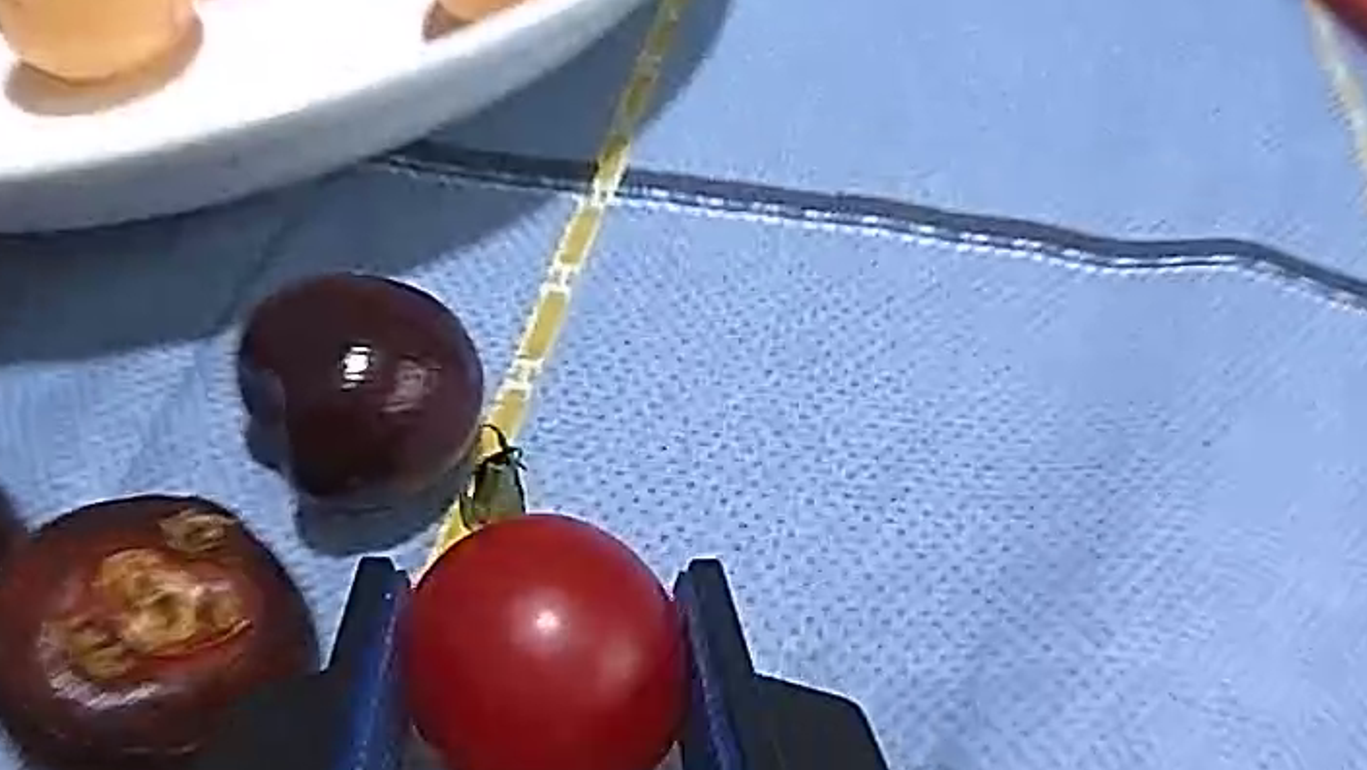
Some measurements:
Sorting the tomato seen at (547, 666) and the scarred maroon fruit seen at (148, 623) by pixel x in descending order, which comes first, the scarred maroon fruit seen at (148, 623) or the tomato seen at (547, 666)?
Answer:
the tomato
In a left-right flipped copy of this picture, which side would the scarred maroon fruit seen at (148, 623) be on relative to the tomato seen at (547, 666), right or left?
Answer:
right
